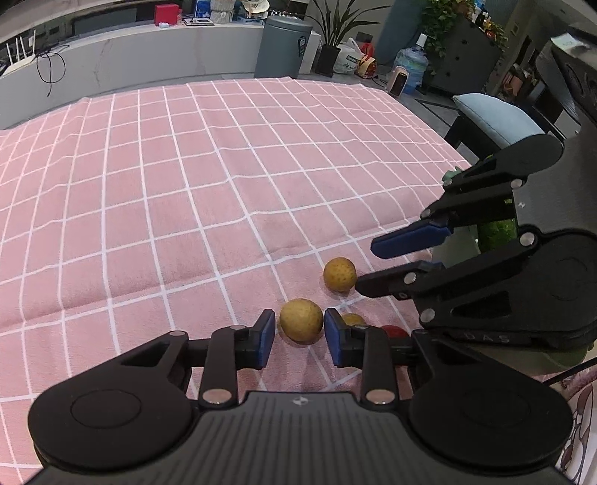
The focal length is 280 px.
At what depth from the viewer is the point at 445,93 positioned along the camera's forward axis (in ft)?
7.385

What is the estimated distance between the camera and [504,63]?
2.093 meters

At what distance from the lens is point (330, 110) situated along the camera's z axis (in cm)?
38.2

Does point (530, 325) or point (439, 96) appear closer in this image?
point (530, 325)

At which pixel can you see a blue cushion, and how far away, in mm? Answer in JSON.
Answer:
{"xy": [496, 119], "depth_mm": 466}

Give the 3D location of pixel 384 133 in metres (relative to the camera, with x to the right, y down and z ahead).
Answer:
(0.128, -0.175, 0.384)

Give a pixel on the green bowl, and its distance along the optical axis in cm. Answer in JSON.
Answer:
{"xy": [496, 231], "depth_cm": 18.8}

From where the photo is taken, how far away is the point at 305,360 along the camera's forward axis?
163 millimetres

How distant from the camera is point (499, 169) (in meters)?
0.124

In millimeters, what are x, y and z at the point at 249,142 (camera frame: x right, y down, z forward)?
(-54, -114, 281)

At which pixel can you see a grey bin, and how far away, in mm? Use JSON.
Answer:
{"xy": [283, 46], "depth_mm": 1140}

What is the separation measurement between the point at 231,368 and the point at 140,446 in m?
0.039

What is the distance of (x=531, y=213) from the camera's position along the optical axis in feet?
0.294

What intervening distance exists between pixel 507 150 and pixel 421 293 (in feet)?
0.350

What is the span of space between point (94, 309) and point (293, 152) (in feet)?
0.787

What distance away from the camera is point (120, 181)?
20.7 cm

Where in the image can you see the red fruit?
[392, 330]

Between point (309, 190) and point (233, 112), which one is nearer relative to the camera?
point (309, 190)

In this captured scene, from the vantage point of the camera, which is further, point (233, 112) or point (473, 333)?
point (233, 112)

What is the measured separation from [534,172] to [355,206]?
17.1 centimetres

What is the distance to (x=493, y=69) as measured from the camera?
7.013 ft

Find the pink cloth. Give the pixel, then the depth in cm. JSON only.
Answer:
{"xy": [186, 186], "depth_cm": 22.2}
